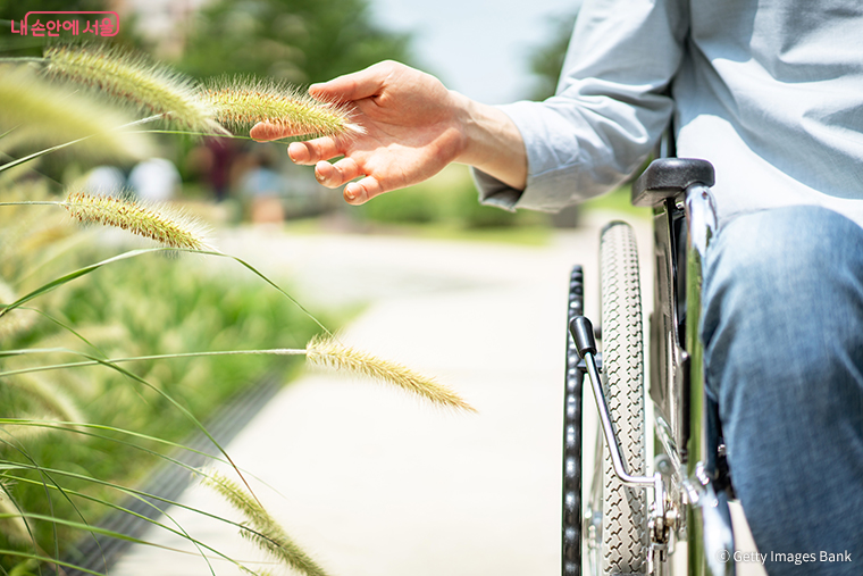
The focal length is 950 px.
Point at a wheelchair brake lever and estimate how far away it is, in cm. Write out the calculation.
Position in the image: (608, 430)
Edges: (576, 316), (630, 484)
Size in the image = √((630 − 576)² + (484 − 316)²) = 176 px
Real size ≈ 12.4 cm
Distance from the camera = focal length × real size / size in the image = 950 × 12.4 / 176 = 66.9 cm
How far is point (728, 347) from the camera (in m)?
0.555
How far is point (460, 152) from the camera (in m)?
0.805
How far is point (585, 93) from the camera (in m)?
0.835
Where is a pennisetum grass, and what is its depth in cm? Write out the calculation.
Position in the image: (133, 83)
Edges: (47, 49), (224, 131)
Size in the image = √((224 − 47)² + (131 − 49)²) = 195 px
Real size ≈ 13.5 cm
Distance from the camera = focal length × real size / size in the image = 950 × 13.5 / 195 = 65.8 cm
